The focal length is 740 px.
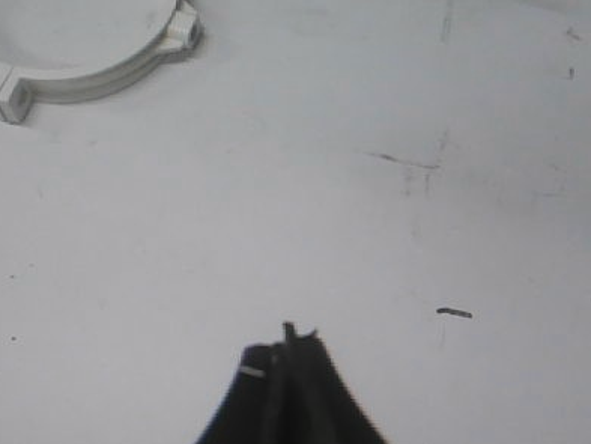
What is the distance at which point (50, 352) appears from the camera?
1.070 ft

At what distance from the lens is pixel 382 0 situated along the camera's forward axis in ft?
1.353

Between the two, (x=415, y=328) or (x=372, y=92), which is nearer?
(x=415, y=328)

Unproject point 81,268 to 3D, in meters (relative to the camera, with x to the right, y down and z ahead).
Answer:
(-0.099, 0.022, 0.343)

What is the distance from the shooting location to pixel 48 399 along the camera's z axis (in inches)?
12.50

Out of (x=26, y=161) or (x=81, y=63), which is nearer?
(x=26, y=161)

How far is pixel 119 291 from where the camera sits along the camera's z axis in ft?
1.111

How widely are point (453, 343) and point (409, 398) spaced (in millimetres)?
32

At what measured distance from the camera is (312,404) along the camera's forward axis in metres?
0.092

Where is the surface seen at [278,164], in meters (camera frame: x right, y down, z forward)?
(-0.008, -0.029, 0.368)

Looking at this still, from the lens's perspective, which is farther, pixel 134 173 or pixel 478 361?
pixel 134 173

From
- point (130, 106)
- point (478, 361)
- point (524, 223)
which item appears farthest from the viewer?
point (130, 106)

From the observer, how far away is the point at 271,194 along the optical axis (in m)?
0.361

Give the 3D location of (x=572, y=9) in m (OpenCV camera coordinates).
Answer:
(0.152, -0.117, 0.411)

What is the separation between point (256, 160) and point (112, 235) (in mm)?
80

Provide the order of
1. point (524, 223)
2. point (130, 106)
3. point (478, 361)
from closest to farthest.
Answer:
1. point (478, 361)
2. point (524, 223)
3. point (130, 106)

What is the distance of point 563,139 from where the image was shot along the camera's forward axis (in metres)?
0.376

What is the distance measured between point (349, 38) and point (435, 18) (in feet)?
0.161

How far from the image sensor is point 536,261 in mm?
349

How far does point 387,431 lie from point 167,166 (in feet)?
0.532

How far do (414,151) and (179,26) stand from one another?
0.138 m

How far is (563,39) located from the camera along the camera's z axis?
403 mm

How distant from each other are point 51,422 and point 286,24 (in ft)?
0.770
